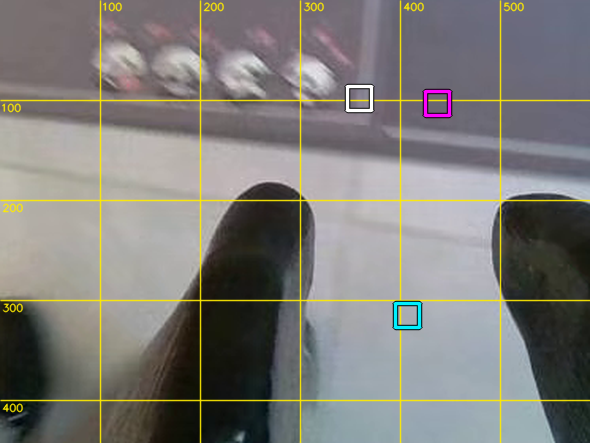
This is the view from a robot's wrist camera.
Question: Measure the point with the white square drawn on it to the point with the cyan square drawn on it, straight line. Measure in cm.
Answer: approximately 22.0 centimetres

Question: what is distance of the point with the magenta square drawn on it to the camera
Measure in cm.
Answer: approximately 62.6 centimetres

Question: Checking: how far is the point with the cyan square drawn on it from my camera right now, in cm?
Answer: approximately 61.8 centimetres

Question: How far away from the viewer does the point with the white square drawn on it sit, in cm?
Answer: approximately 63.1 centimetres

